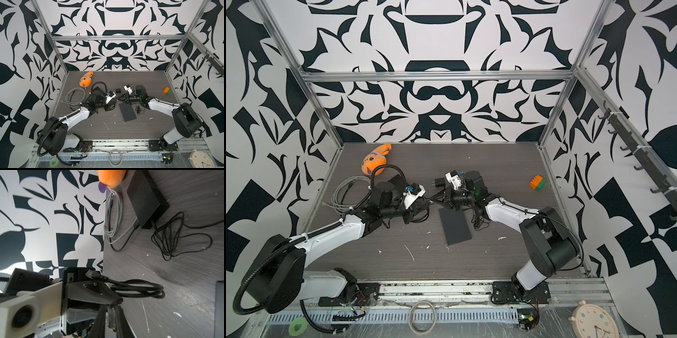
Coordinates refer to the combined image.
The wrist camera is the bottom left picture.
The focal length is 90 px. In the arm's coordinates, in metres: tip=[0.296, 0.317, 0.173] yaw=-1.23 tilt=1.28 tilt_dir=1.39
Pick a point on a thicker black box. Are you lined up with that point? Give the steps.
Thicker black box: pixel (146, 199)
Spot straight below the gripper: (205, 291)
Error right in the image ≈ -0.084 m
Error up in the image ≈ 0.174 m
Image right, in the arm's axes = (cos(yaw), sin(yaw)) = (cos(-1.23), sin(-1.23)) = (0.334, -0.942)
Image up, in the arm's axes = (-sin(yaw), cos(yaw)) = (0.942, 0.334)
Move = error right × image right + error up × image up = -0.084 × (0.334, -0.942) + 0.174 × (0.942, 0.334) = (0.136, 0.137) m
Target = tip + move = (0.296, 0.317) + (0.136, 0.137) = (0.432, 0.454) m
Distance to move = √(0.136² + 0.137²) = 0.193 m
Lined up (within 0.02 m)? 0.193 ≥ 0.02, so no
